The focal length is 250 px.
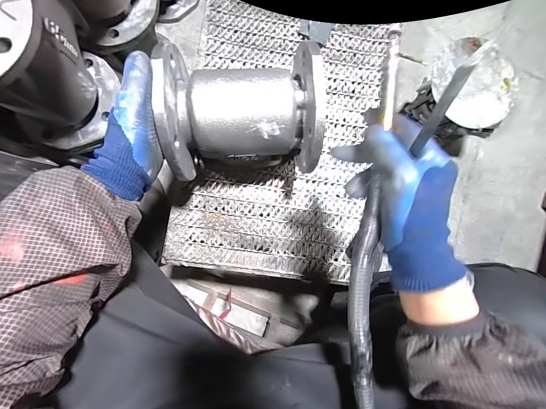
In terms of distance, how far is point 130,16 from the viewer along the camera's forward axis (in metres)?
0.440

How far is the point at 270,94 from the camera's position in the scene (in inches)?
12.16

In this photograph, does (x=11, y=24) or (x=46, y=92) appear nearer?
(x=11, y=24)

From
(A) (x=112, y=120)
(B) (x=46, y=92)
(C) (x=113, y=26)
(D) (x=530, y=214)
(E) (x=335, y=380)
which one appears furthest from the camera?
(D) (x=530, y=214)

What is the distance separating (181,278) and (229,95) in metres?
0.500

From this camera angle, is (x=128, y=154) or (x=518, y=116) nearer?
(x=128, y=154)

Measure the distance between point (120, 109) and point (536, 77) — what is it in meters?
1.028

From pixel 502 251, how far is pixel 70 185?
0.967 meters

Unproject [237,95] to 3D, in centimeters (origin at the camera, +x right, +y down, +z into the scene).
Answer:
(-4.5, -13.6, 30.7)

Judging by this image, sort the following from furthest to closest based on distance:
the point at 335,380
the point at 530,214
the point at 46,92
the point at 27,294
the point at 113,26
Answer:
the point at 530,214 > the point at 113,26 > the point at 46,92 > the point at 335,380 > the point at 27,294

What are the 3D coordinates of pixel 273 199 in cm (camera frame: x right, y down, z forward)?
(0.2, -0.9, 46.4)

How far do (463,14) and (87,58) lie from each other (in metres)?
0.961

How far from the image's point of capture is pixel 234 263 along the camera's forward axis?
45.4 cm

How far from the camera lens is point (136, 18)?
17.44 inches

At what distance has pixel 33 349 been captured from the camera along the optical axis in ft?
0.606

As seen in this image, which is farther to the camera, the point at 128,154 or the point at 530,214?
the point at 530,214

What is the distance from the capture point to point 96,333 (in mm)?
256

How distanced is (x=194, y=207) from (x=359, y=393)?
0.361 metres

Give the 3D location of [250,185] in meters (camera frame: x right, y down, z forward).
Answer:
(-0.043, -0.035, 0.462)

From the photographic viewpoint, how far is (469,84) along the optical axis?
1.506ft

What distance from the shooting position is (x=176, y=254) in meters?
0.444

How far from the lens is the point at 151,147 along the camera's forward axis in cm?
26.7

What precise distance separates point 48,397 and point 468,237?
0.898 m
